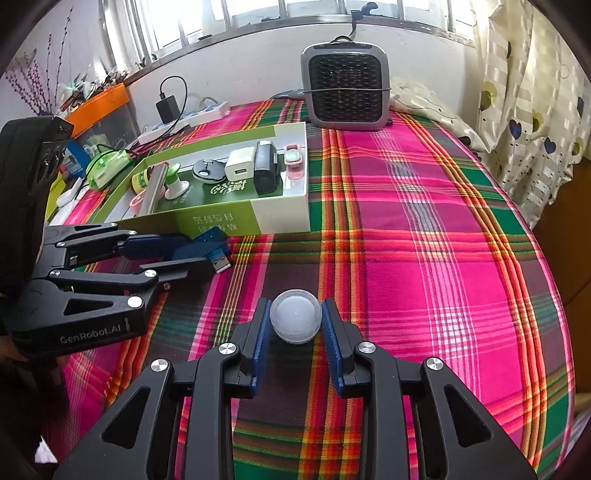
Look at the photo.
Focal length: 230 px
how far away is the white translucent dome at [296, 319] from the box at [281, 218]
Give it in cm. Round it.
Approx. 8cm
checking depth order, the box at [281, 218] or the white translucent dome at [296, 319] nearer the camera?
The white translucent dome
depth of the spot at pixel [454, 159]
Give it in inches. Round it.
Approx. 9in
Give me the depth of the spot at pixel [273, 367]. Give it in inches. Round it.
Approx. 4in
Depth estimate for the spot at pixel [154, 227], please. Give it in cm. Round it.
Approx. 17cm
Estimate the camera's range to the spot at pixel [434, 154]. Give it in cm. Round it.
Approx. 23cm
